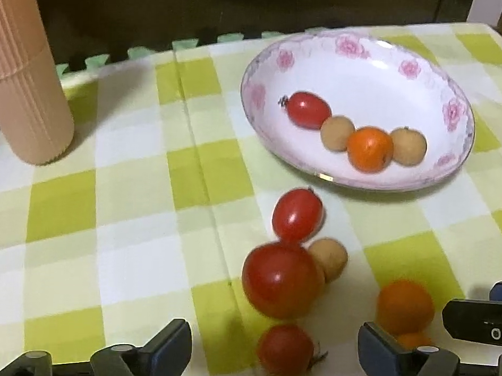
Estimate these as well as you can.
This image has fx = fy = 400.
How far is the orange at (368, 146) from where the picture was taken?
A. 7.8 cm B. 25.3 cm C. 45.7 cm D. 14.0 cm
B
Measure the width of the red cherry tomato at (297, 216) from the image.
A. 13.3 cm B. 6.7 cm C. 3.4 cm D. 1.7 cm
C
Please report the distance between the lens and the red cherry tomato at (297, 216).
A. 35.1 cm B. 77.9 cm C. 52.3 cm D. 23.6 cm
D
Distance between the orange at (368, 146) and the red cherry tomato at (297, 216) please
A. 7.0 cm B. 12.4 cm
A
